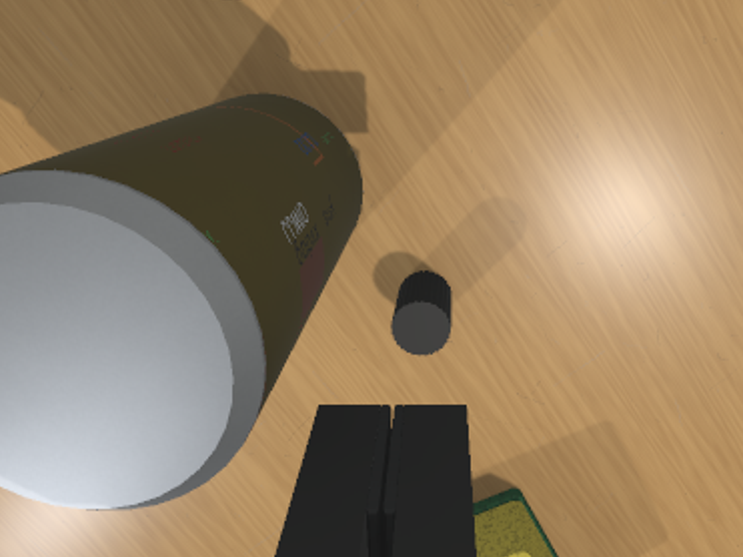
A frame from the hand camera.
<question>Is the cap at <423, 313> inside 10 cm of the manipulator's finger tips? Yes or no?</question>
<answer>Yes.</answer>
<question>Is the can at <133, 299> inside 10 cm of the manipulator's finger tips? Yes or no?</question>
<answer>Yes.</answer>
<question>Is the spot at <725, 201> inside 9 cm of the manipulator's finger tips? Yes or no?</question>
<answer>No.</answer>
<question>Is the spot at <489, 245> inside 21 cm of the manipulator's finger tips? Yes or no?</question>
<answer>Yes.</answer>
